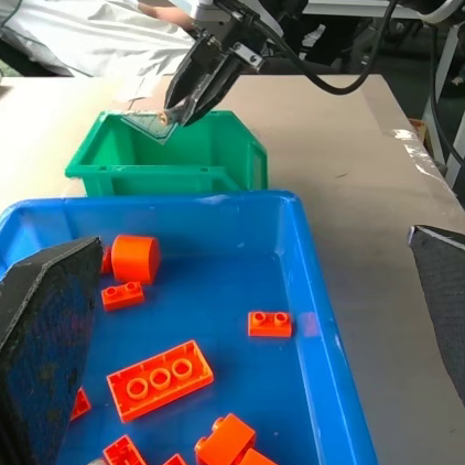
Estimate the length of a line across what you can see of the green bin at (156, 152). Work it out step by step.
Real size ≈ 18.2 cm
Edges: (74, 155), (264, 149)
Apparent size = √((264 - 74)² + (155 - 149)²) = 190 px
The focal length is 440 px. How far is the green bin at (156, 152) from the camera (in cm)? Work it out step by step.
Depth = focal length · real size / apparent size = 440 · 18.2 / 190 = 42.1 cm
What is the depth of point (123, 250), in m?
0.33
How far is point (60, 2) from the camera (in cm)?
100.7
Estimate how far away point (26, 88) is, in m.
0.68
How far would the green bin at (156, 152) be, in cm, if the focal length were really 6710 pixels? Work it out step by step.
Depth = focal length · real size / apparent size = 6710 · 18.2 / 190 = 642.7 cm
